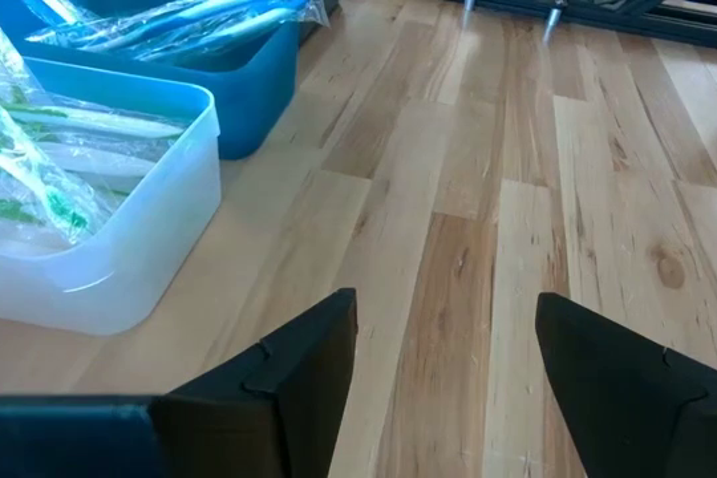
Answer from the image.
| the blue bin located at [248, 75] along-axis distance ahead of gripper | 17.7 cm |
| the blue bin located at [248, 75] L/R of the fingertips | left |
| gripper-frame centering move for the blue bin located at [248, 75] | left by 10.6 cm; up by 6.3 cm |
